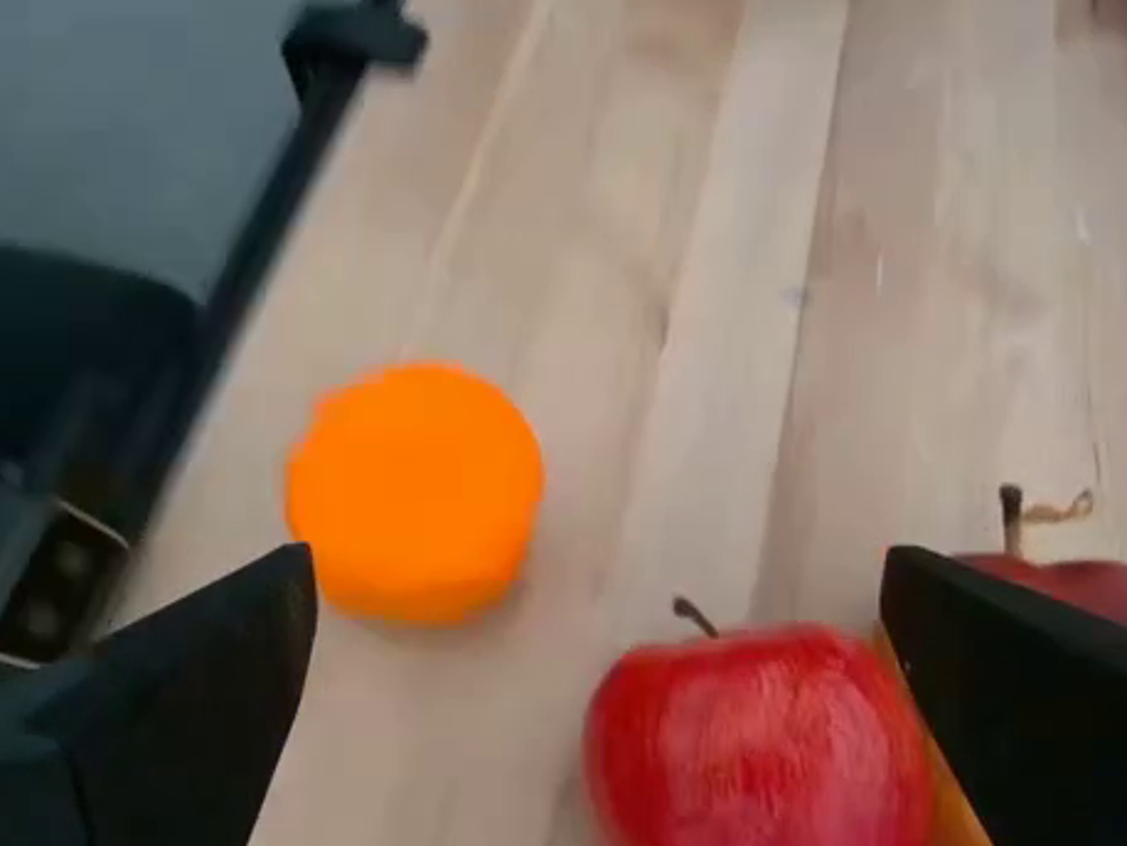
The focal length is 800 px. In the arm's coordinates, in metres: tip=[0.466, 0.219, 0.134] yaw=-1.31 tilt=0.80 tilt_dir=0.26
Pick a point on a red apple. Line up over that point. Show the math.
Red apple: pixel (751, 726)
Spot straight below the gripper: (572, 706)
Error right in the picture ≈ 0.034 m
Error up in the picture ≈ -0.013 m
Picture right, in the arm's axes = (cos(yaw), sin(yaw)) = (cos(-1.31), sin(-1.31)) = (0.258, -0.966)
Picture up, in the arm's axes = (-sin(yaw), cos(yaw)) = (0.966, 0.258)
Move = error right × picture right + error up × picture up = 0.034 × (0.258, -0.966) + (-0.013) × (0.966, 0.258) = (-0.004, -0.036) m
New position = tip + move = (0.466, 0.219) + (-0.004, -0.036) = (0.462, 0.183) m
Length of the move = √((-0.004)² + (-0.036)²) = 0.036 m
Lined up to begin with (within 0.02 m)? 0.036 ≥ 0.02, so no
